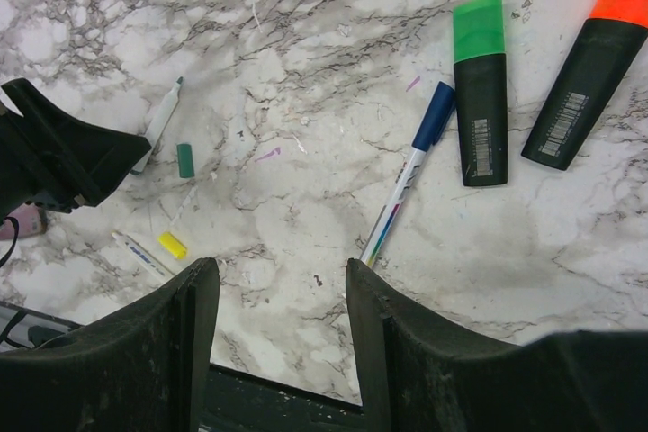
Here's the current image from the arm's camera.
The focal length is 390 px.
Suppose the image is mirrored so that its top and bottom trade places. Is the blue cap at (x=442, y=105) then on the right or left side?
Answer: Right
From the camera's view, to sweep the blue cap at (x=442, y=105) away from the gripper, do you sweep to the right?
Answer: Yes
